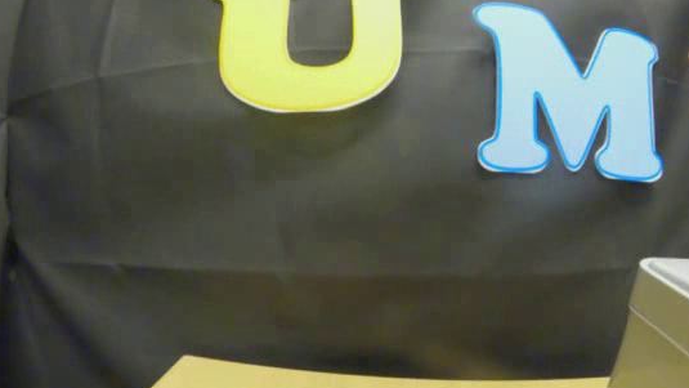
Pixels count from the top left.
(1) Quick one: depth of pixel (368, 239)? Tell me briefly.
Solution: The distance from the camera to pixel (368, 239) is 64.8cm.
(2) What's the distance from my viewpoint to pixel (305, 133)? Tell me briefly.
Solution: Looking through the camera, pixel (305, 133) is about 65.2cm away.
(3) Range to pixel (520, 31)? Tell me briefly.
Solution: The camera is separated from pixel (520, 31) by 61.3cm.
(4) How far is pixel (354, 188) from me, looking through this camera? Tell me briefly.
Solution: By my estimate, pixel (354, 188) is 64.8cm from the camera.
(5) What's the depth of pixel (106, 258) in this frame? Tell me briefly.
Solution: Pixel (106, 258) lies at roughly 70.6cm from the camera.
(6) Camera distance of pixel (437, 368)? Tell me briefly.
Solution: The depth of pixel (437, 368) is 64.2cm.
